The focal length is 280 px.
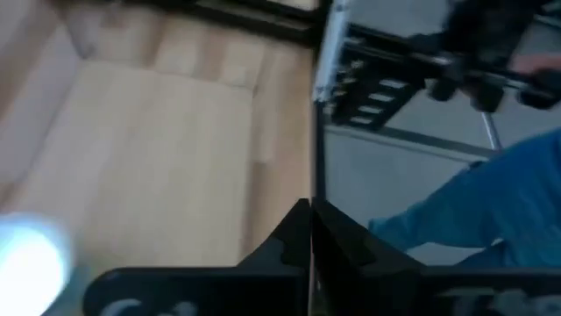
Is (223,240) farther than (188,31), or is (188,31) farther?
(188,31)

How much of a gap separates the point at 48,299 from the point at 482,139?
220.8cm

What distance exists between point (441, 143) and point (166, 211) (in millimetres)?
1800

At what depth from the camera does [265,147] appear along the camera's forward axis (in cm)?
38.8

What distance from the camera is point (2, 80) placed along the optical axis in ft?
1.10

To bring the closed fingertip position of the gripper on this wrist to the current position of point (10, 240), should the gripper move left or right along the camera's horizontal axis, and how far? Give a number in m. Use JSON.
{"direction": "left", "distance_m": 0.160}

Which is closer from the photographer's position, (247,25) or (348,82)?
(247,25)

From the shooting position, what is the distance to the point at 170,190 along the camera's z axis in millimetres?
284

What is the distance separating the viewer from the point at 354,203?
1.36m

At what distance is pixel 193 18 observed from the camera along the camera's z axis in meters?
0.46

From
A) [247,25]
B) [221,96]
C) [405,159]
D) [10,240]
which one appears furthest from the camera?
[405,159]

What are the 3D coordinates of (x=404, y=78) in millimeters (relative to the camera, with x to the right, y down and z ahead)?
(231, -157, 538)

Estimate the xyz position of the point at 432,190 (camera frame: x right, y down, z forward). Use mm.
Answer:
(806, 157, 1525)

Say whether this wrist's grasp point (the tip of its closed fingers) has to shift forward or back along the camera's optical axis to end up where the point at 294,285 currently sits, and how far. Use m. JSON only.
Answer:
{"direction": "back", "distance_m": 0.074}

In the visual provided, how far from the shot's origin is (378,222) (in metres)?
1.17

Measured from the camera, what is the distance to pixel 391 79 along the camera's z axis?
0.54 meters

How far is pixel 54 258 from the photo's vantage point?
0.15m

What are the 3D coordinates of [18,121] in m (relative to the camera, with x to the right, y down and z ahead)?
(-0.301, -0.045, 0.320)

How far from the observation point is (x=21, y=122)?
1.051ft

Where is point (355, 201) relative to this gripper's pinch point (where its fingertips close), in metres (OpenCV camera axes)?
(0.337, 0.176, 1.258)

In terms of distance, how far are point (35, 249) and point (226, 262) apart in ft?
0.48

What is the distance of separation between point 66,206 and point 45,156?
0.187 ft

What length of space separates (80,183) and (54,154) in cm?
4.1

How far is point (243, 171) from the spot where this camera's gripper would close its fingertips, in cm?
21.0

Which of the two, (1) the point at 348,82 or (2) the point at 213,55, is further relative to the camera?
(1) the point at 348,82

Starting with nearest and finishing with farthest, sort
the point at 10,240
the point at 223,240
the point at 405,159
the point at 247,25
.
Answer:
1. the point at 10,240
2. the point at 223,240
3. the point at 247,25
4. the point at 405,159

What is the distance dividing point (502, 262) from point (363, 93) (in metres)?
0.48
